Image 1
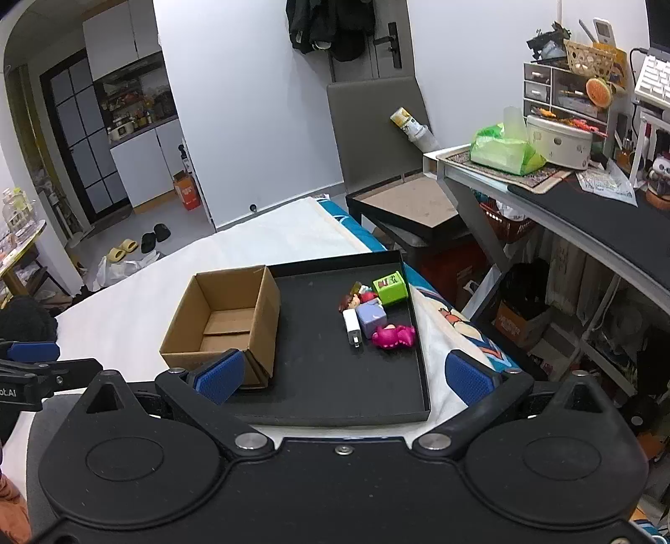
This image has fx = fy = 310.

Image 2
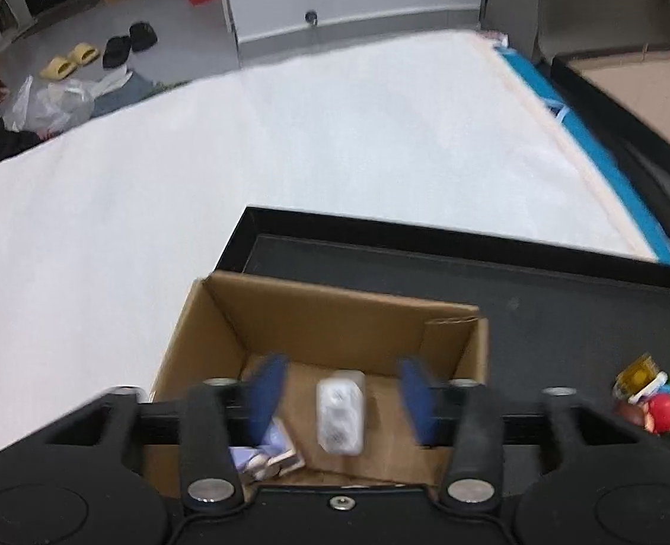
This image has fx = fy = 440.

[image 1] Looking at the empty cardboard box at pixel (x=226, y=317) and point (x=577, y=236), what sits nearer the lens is point (x=577, y=236).
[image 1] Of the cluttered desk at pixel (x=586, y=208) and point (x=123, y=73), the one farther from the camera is point (x=123, y=73).
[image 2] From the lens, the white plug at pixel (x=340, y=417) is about 0.235 metres away.
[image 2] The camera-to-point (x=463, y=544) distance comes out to 0.047 metres.
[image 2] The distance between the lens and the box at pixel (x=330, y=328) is 0.251 metres.
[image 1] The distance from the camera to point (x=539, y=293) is 0.767 metres.
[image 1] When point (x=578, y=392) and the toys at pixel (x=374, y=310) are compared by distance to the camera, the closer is point (x=578, y=392).
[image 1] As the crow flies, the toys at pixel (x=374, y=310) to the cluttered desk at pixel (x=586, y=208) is 0.362 metres.
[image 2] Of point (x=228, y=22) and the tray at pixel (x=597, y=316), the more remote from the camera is point (x=228, y=22).
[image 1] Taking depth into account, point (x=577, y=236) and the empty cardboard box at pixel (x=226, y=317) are 0.601 metres apart.
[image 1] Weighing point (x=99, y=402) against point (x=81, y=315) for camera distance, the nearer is point (x=99, y=402).
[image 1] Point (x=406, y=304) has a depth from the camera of 0.555 metres.
